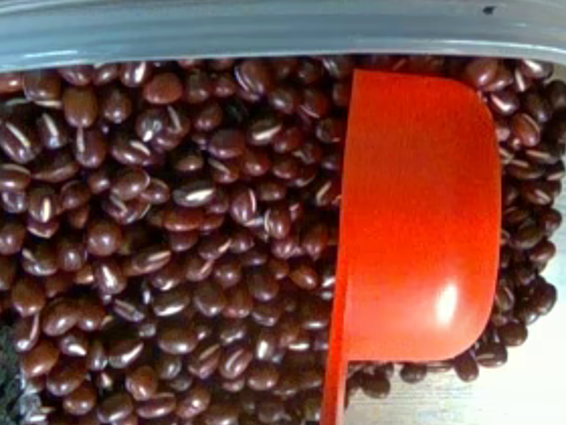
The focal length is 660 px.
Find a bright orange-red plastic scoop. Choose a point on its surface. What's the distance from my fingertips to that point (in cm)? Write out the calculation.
Where the fingertips would meet: at (340, 361), depth ≈ 9.5 cm
Bright orange-red plastic scoop: at (421, 158), depth ≈ 11.3 cm
Forward = object depth - fingertip depth = 11.3 - 9.5 = 1.8 cm
Right of the fingertips ≈ 1.4 cm
Down from the fingertips ≈ -2.8 cm
Straight-line distance = √(forward² + right² + down²) = √(1.8² + 1.4² + (-2.8)²) = 3.6 cm
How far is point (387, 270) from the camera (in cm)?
11.0
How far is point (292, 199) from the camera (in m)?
0.133
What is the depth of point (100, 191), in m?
0.124
